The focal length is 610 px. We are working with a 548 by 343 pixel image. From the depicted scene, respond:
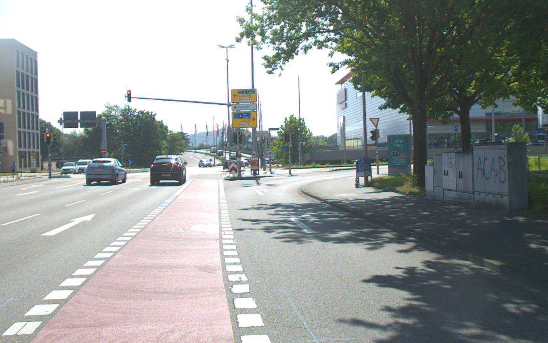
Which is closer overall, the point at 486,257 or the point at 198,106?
the point at 486,257

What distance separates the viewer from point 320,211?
18.0 m

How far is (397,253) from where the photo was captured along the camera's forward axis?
32.0 ft

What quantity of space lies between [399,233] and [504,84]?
2377 centimetres

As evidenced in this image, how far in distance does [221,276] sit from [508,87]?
105 feet

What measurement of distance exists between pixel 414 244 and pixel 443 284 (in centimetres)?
352

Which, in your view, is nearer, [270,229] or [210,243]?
[210,243]

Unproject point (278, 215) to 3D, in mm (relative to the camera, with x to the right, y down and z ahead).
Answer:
(124, 1145, 16732)

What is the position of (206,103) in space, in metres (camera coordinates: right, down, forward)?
(-5.18, -4.98, 46.81)

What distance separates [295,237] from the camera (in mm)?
11828

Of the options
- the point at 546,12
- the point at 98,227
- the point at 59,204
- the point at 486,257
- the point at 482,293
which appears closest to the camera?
the point at 482,293

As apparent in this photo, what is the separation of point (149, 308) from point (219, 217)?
32.5 ft

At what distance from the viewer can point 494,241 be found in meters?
10.3

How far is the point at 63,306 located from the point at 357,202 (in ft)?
48.1

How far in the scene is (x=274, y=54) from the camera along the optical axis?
82.6ft

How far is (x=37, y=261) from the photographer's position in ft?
30.4

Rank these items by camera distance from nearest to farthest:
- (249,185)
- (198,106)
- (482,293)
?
(482,293) → (249,185) → (198,106)

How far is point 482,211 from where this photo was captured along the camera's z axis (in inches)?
581

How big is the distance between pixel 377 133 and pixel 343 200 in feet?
75.4

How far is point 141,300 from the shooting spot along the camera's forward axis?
22.1 feet

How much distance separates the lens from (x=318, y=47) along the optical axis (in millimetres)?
25370

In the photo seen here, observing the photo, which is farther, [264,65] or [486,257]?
[264,65]

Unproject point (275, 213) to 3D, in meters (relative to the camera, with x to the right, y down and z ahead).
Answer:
(0.04, 1.14, 17.41)
